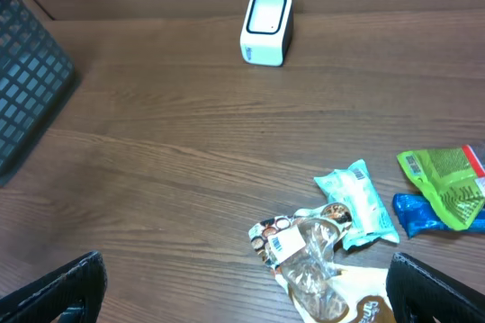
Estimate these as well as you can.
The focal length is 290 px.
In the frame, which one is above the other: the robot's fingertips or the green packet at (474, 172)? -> the green packet at (474, 172)
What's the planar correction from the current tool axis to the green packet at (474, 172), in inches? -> 11.5 inches right, then 3.8 inches down
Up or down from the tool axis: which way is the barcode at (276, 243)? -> down
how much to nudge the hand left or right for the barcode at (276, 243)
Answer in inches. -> 1.7 inches right
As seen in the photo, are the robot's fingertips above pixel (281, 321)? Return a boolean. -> true
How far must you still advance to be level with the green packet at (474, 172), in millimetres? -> roughly 262 millimetres
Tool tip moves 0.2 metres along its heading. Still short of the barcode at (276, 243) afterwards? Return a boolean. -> true
